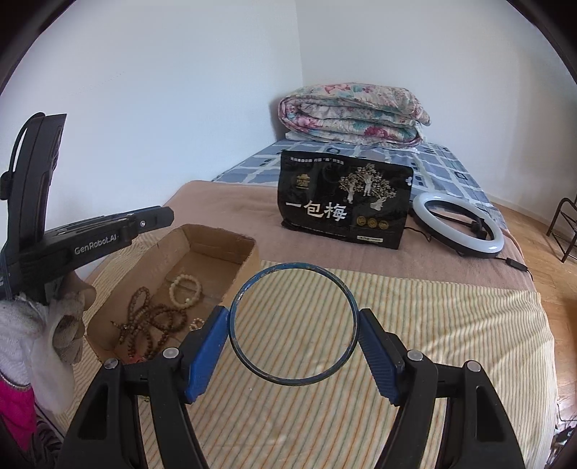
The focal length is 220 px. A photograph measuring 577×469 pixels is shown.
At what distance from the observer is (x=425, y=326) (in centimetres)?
24.5

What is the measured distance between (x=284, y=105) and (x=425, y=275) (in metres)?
0.996

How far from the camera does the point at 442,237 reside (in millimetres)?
350

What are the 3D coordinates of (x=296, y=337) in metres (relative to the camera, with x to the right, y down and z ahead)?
(0.007, 0.107, 0.260)

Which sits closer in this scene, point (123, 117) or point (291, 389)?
point (291, 389)

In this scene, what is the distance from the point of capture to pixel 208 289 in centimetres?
32.2

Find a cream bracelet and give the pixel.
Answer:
(185, 290)

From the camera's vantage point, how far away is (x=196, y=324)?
27.6 centimetres

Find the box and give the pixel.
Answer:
[249,260]

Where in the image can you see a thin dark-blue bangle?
[294,265]

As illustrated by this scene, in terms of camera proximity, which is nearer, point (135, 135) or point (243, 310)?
point (243, 310)

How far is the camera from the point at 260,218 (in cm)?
47.3

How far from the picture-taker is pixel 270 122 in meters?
1.006

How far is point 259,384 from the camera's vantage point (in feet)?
0.703

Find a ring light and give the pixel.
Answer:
[458,225]

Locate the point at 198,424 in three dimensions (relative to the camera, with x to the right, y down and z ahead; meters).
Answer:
(-0.102, 0.192, 0.175)

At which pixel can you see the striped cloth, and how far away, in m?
(432, 342), 0.224 m

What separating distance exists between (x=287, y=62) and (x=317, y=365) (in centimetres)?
144.9

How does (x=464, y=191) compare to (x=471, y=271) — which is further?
(x=464, y=191)

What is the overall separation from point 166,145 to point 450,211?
0.798 metres

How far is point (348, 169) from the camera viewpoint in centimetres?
34.1

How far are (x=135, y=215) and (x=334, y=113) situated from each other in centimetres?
105.0
